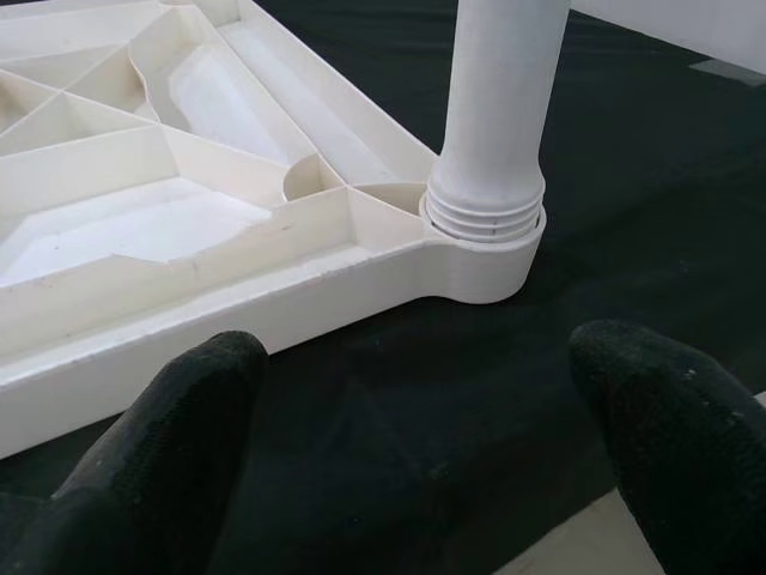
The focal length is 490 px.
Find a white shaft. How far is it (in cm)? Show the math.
Location: (485, 185)
Endpoints: (448, 110), (543, 123)
Size in the image = sqrt((543 - 448)**2 + (123 - 110)**2) = 96 px
Physical size ~ 3.4 cm
Depth = focal length * physical size / size in the image = 490 * 3.4 / 96 = 17.4 cm
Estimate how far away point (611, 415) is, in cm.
8.3
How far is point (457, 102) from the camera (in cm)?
17.0
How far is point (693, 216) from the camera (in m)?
0.27
